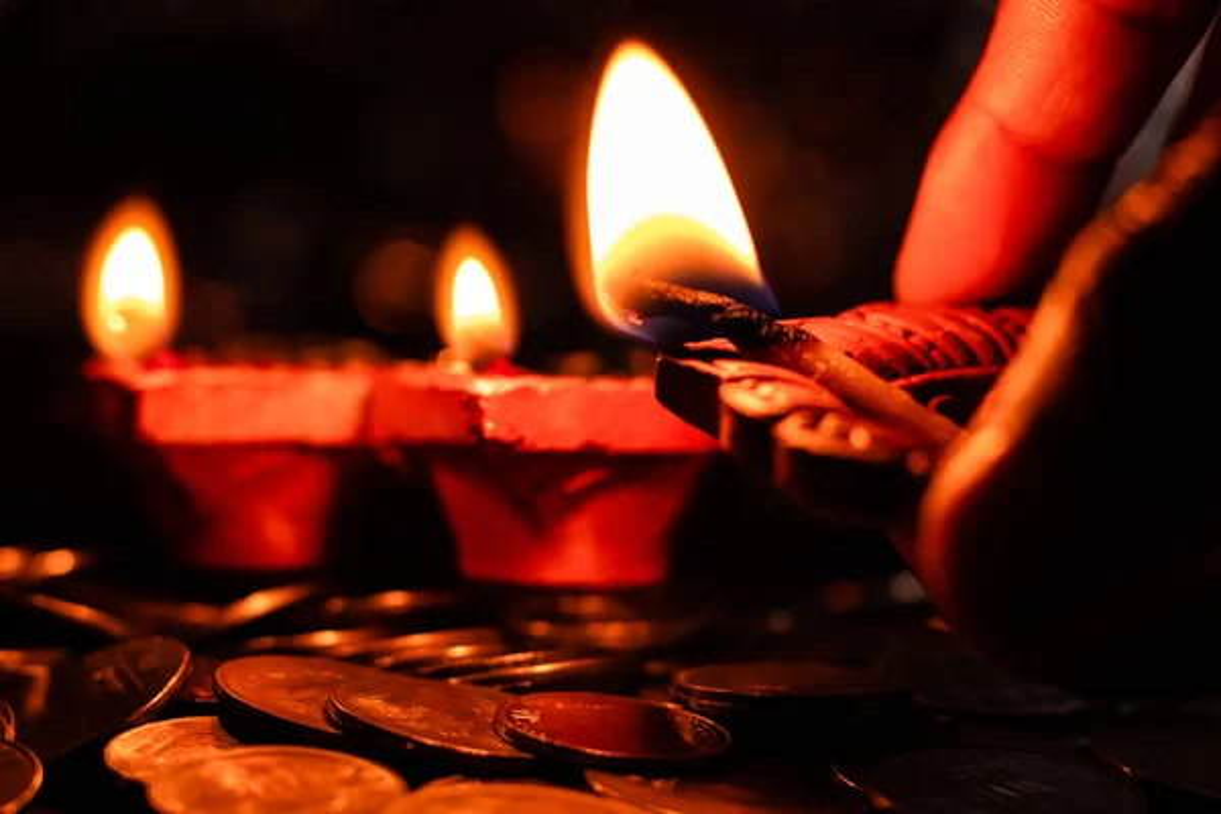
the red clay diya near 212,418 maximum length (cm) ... 5.7
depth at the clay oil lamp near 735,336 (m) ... 0.165
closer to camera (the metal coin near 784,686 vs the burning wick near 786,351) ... burning wick
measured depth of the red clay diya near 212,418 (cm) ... 25.5
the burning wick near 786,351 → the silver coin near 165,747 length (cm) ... 8.0
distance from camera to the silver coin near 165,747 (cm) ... 19.0
